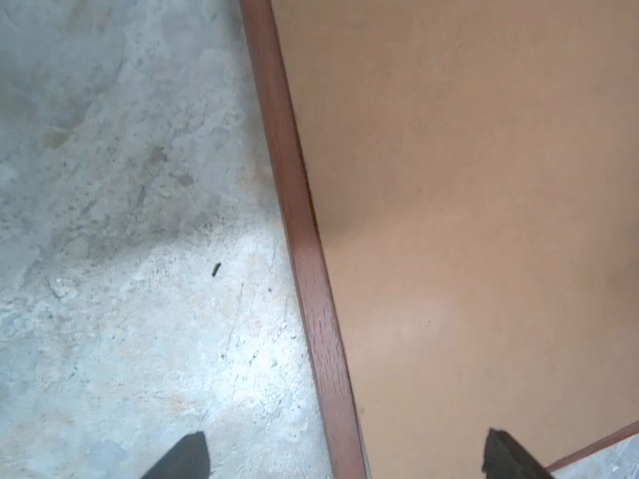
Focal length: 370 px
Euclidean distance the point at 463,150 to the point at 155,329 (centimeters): 15.8
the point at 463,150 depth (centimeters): 17.4
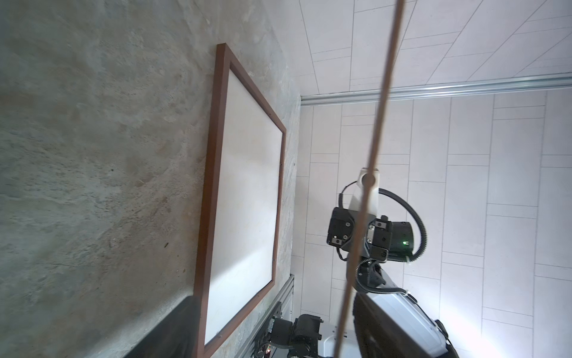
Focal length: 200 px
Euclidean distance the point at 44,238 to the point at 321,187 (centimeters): 80.2
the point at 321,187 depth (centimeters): 85.8
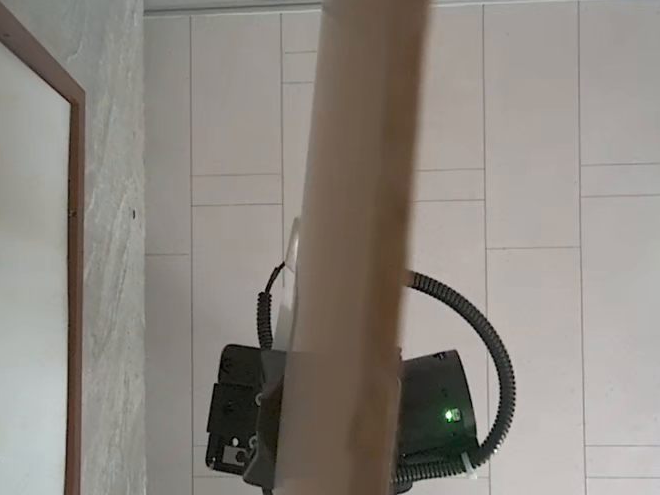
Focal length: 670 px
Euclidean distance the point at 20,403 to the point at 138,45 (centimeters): 42.8
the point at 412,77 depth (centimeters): 5.7
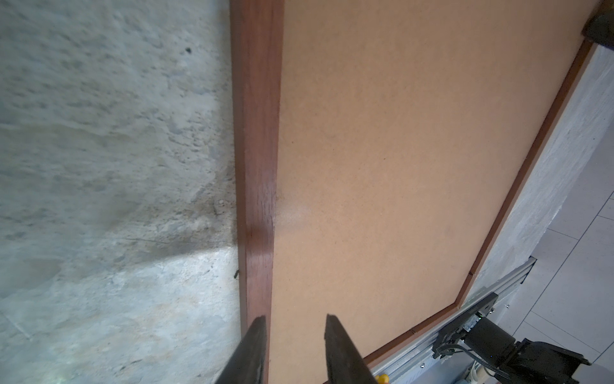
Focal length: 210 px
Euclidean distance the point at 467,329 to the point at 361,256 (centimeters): 41.3
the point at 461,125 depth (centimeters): 16.6
